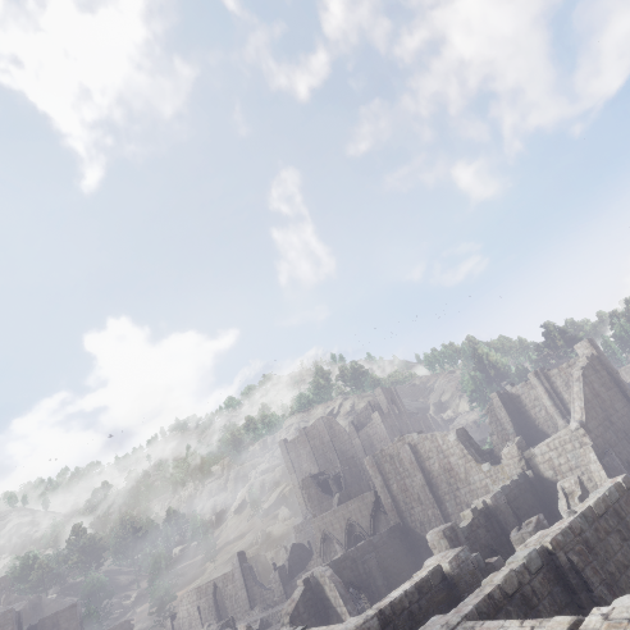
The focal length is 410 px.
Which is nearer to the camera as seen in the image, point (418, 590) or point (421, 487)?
point (418, 590)

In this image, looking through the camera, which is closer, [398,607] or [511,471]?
[398,607]

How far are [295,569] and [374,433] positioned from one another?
851 inches

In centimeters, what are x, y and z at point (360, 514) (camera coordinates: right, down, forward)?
(475, 1949, 4147)

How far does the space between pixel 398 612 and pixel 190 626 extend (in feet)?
176

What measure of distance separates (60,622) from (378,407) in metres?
52.0

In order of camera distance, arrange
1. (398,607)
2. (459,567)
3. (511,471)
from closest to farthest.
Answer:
(398,607), (459,567), (511,471)

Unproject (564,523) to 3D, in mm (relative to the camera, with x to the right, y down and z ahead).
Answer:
(7852, 6510, 12722)

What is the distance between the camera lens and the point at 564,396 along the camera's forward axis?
33993 millimetres

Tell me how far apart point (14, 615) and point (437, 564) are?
5744 centimetres

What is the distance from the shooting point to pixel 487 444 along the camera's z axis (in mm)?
50349

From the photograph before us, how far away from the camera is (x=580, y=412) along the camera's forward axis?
25942 mm

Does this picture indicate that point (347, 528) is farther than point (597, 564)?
Yes

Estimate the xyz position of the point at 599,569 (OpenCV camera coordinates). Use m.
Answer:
(8.30, 7.35, 11.78)

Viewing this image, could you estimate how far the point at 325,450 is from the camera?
228 feet

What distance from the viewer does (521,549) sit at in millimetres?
12513

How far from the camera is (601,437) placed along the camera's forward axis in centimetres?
2512

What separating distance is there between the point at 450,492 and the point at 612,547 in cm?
2135

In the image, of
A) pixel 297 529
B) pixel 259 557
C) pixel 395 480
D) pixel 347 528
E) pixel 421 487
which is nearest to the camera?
pixel 421 487

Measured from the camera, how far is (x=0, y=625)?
49617 mm

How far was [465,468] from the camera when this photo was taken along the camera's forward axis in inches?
1249

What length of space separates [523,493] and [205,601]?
4498 cm

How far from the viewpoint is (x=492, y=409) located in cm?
3951
